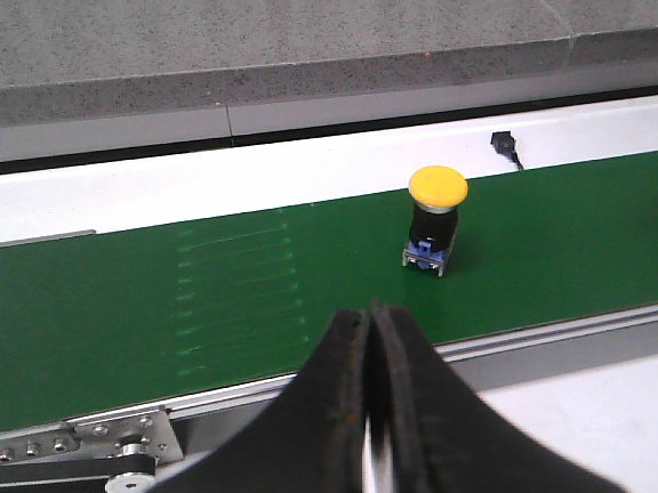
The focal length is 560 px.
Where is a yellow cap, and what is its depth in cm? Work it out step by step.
Location: (435, 185)
Opposite edges: (409, 187), (467, 187)
Apparent span = 467 - 409 = 58 px
Real span ≈ 3.5 cm
Depth = focal length · real span / apparent span = 560 · 3.5 / 58 = 33.8 cm
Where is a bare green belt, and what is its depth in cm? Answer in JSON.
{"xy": [130, 316], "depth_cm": 37.0}
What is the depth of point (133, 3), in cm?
64.1
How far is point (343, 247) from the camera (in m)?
0.415
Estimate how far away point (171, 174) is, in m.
0.579
